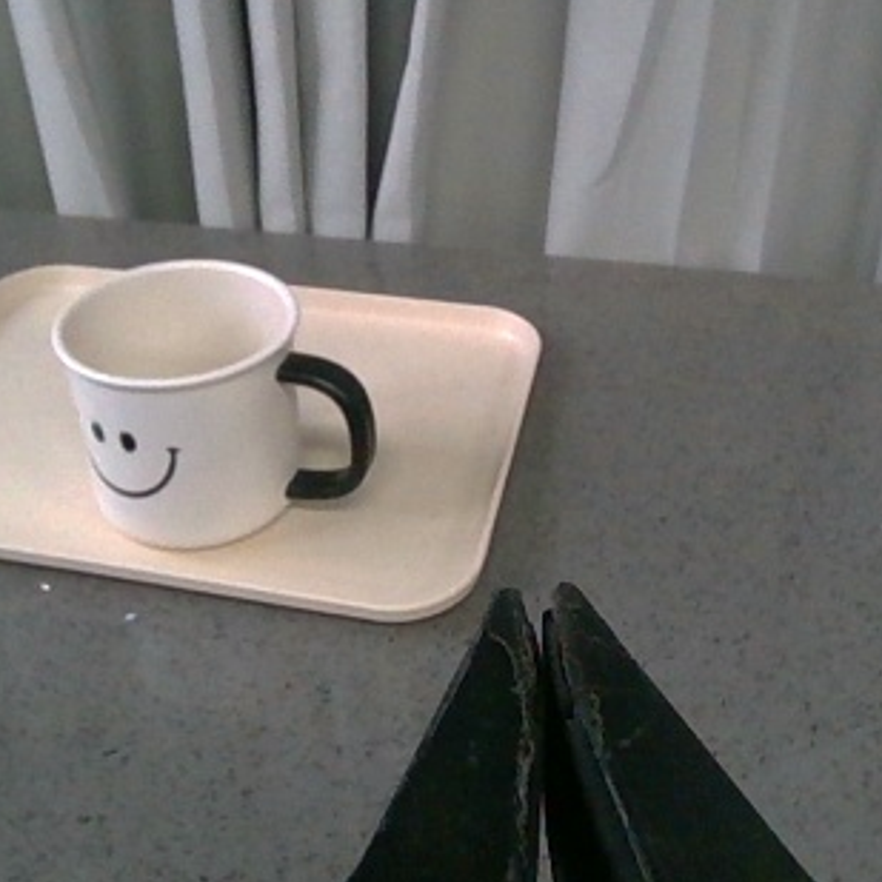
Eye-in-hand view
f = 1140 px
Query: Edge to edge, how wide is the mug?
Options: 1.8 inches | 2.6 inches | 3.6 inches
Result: 3.6 inches
